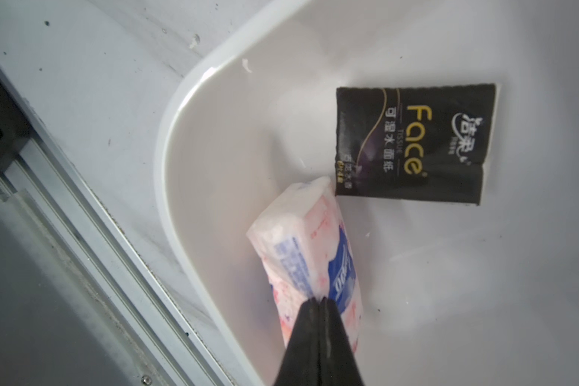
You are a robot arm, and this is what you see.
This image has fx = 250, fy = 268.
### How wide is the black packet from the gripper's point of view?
approximately 0.060 m

